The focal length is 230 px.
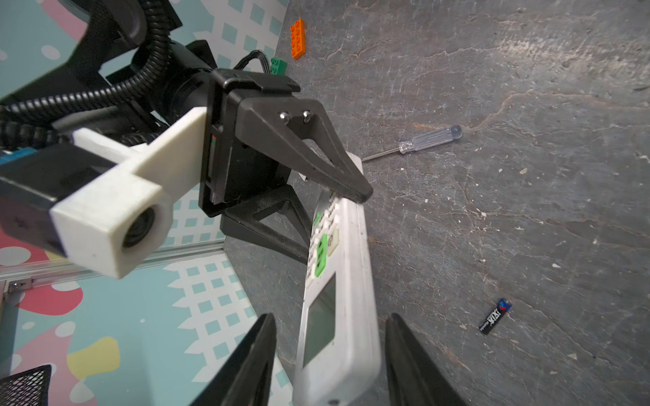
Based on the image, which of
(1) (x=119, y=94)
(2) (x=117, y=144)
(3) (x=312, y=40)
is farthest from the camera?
(3) (x=312, y=40)

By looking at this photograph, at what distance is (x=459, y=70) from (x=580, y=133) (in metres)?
0.13

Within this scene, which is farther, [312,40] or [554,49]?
[312,40]

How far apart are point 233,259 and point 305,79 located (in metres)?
0.52

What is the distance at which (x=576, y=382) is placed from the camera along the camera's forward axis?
0.21 meters

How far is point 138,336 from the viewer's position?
19.22 inches

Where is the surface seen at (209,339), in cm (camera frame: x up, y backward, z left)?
(-31.6, -53.8, 28.5)

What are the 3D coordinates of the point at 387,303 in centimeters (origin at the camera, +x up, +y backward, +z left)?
(-14.8, -33.6, -8.6)

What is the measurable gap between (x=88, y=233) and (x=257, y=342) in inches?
2.72

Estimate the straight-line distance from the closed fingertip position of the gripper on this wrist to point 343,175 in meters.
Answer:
0.07

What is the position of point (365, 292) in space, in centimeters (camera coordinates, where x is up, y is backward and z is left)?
(-3.5, -8.8, -1.4)

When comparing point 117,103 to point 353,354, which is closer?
point 353,354

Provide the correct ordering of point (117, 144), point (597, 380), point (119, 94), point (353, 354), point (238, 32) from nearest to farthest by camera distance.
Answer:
point (353, 354)
point (117, 144)
point (119, 94)
point (597, 380)
point (238, 32)

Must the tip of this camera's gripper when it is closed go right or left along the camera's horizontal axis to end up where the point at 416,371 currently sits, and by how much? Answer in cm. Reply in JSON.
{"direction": "right", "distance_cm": 2.5}

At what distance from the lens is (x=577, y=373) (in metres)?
0.21

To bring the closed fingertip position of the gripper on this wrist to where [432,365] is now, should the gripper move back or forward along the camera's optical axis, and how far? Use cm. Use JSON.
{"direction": "back", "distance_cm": 2.8}

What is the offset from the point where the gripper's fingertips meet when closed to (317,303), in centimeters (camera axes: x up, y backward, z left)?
(0.4, -1.2, 0.5)

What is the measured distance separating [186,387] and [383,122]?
1.960ft

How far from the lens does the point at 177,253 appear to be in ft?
2.19

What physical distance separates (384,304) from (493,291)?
143mm

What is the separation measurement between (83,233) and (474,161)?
1.037 feet

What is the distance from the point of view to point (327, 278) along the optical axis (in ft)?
0.34

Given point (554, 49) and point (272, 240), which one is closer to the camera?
point (272, 240)

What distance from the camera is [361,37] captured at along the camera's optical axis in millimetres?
369

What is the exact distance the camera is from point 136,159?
99 millimetres

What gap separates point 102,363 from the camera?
1.417 feet

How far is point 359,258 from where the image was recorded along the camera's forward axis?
0.10m
